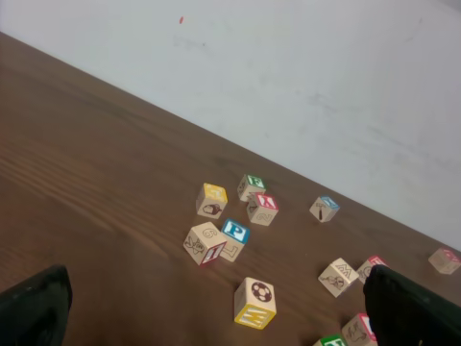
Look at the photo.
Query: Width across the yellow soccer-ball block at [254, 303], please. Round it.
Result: 4cm.
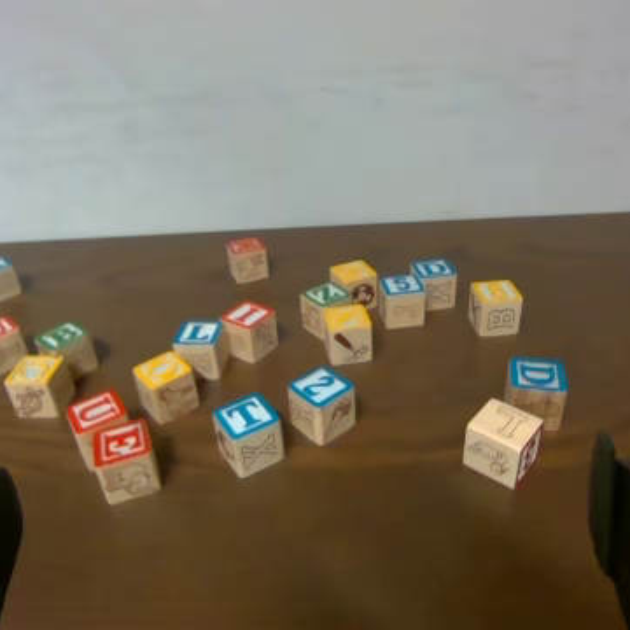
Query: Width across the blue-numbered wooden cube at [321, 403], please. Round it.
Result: 4cm.
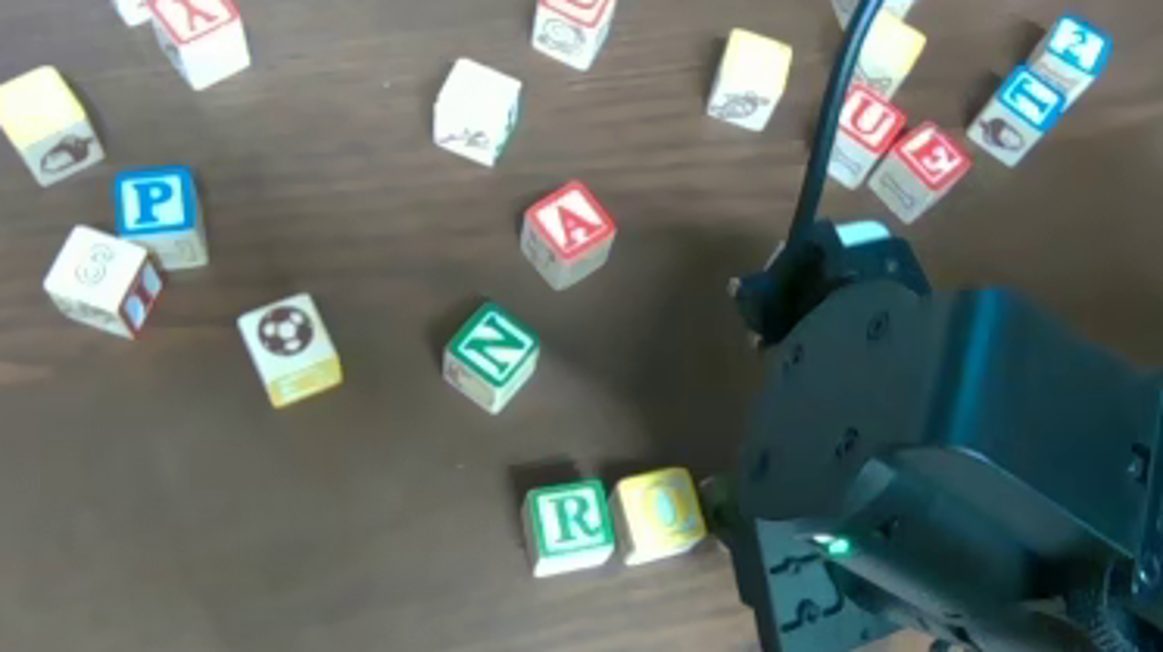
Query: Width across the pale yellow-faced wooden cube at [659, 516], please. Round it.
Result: 3cm.
